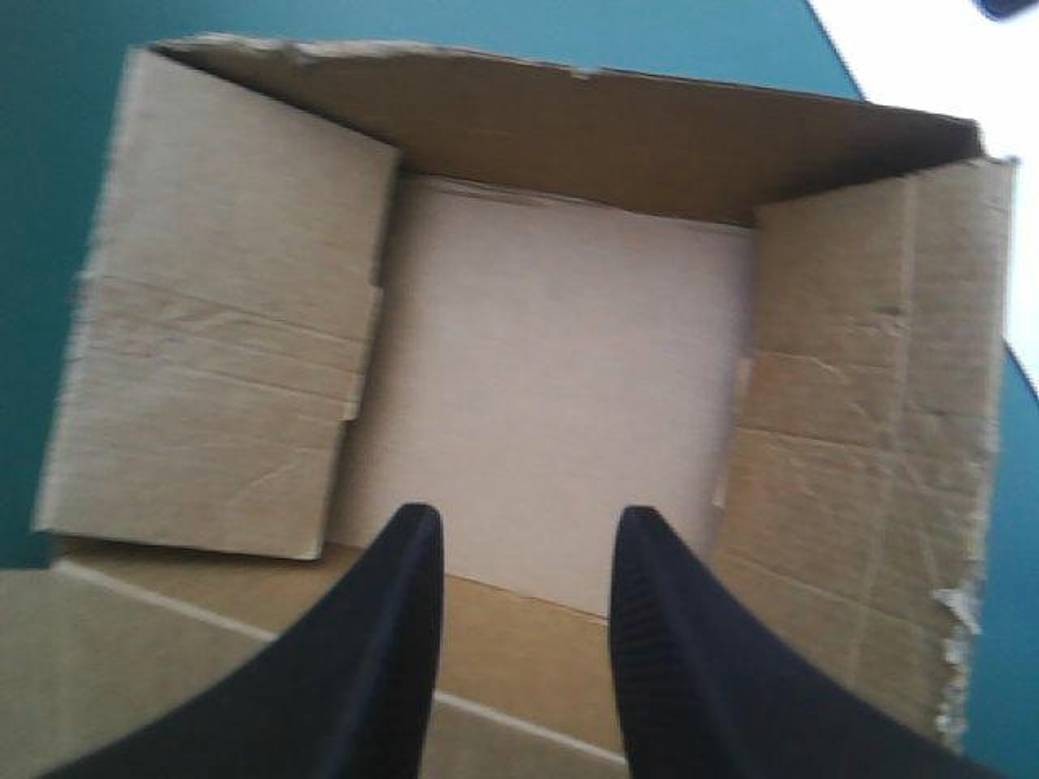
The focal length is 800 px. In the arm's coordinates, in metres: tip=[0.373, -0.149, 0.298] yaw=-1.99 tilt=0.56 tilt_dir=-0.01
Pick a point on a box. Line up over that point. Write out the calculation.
Box: pixel (586, 244)
Spot straight below the gripper: (640, 506)
Offset right in the image ~ -0.024 m
Offset up in the image ~ 0.112 m
Image right, in the arm's axes = (cos(yaw), sin(yaw)) = (cos(-1.99), sin(-1.99)) = (-0.407, -0.913)
Image up, in the arm's axes = (-sin(yaw), cos(yaw)) = (0.913, -0.407)
Move = offset right * image right + offset up * image up = -0.024 * (-0.407, -0.913) + 0.112 * (0.913, -0.407) = (0.112, -0.024) m
Target = tip + move = (0.373, -0.149) + (0.112, -0.024) = (0.485, -0.173) m
Length of the move = sqrt(0.112**2 + (-0.024)**2) = 0.115 m
Lined up before moving (within 0.02 m)? 0.115 >= 0.02, so no
